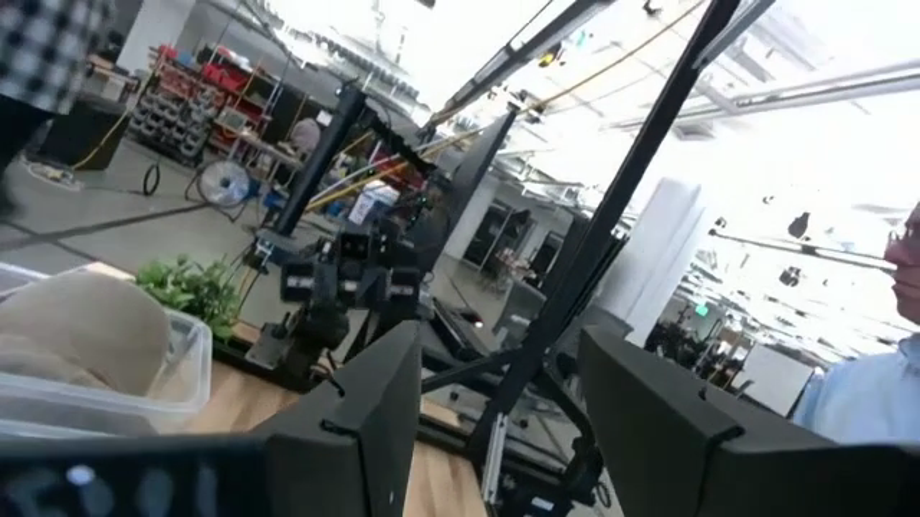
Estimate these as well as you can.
the tan hat located at (x=79, y=331) offset from fingertips along pointing direction: 0.24 metres
lateral correction for the tan hat located at (x=79, y=331): Left
